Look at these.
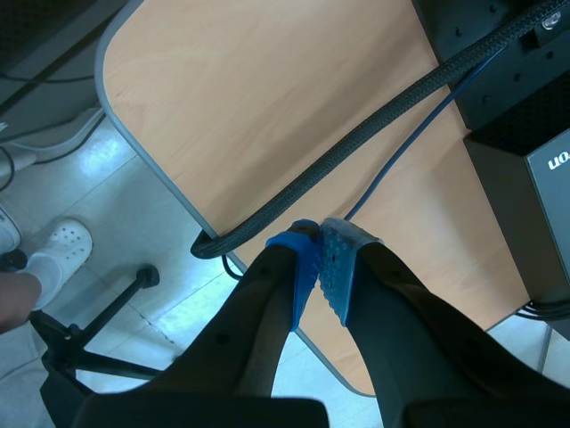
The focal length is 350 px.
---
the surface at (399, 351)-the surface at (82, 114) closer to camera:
surface at (399, 351)
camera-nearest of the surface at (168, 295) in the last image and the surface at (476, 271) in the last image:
surface at (476, 271) in the last image
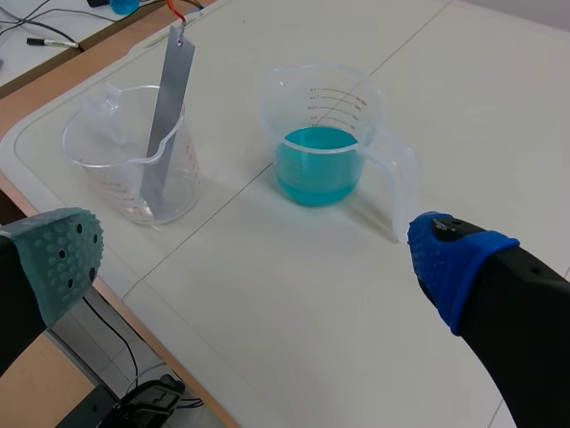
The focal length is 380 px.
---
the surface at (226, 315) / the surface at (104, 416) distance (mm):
239
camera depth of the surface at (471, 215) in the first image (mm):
341
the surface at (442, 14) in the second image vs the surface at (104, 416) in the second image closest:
surface at (104, 416) in the second image
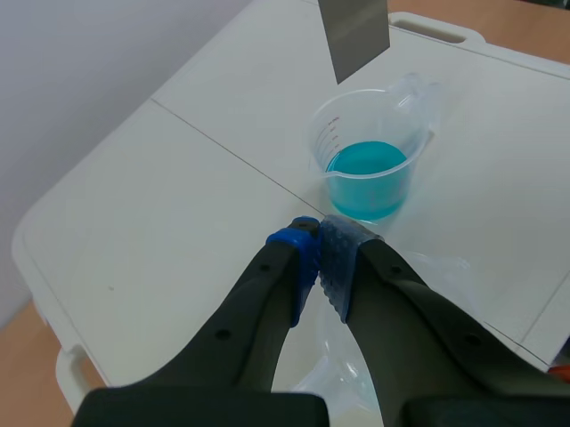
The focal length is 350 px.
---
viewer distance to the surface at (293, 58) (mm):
455
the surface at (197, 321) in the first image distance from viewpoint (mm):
1220
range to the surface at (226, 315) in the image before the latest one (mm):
282
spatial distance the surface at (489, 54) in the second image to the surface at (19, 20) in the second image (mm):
1086
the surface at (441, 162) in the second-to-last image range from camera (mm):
346
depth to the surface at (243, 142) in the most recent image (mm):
411
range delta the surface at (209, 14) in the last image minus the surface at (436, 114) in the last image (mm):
295
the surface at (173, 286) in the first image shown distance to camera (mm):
1156
